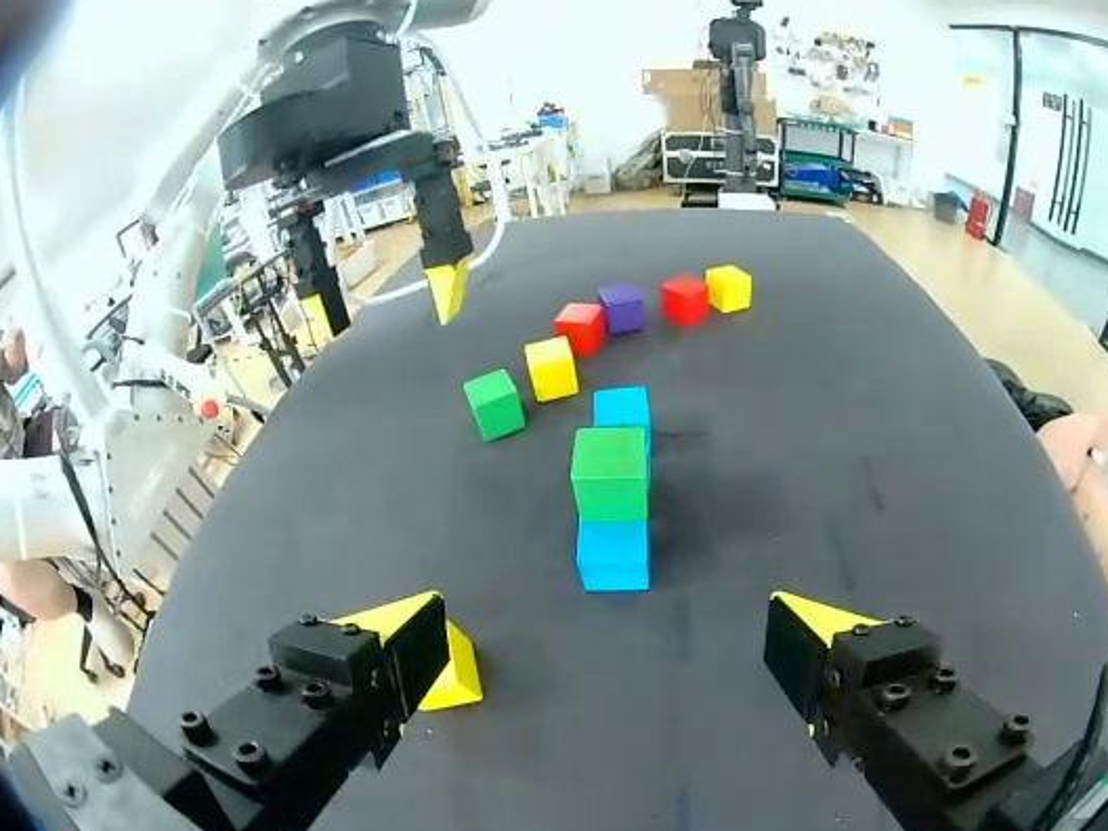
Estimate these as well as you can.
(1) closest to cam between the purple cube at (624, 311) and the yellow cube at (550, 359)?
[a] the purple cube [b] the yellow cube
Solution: [b]
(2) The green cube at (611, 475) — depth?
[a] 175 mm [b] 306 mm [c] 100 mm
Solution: [a]
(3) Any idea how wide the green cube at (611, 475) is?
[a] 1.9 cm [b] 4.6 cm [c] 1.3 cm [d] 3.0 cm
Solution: [d]
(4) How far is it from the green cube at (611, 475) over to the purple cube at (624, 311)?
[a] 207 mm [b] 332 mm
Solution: [a]
